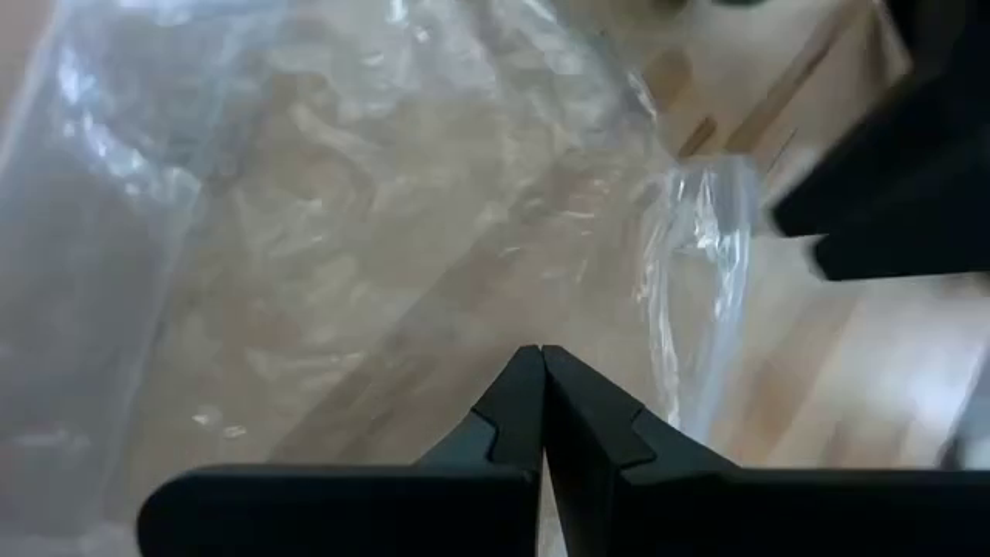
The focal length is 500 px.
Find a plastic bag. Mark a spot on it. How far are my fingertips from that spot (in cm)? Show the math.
Where the fingertips would meet: at (544, 370), depth ≈ 11.0 cm
Plastic bag: at (410, 146), depth ≈ 9.2 cm
Ahead = object depth - fingertip depth = 9.2 - 11.0 = -1.8 cm
Right of the fingertips ≈ -2.6 cm
Down from the fingertips ≈ -4.4 cm
Distance = sqrt(ahead^2 + right^2 + down^2) = sqrt((-1.8)^2 + (-2.6)^2 + (-4.4)^2) = 5.4 cm
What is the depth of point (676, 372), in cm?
13.8
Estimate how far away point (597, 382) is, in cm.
8.4
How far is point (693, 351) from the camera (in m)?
0.142
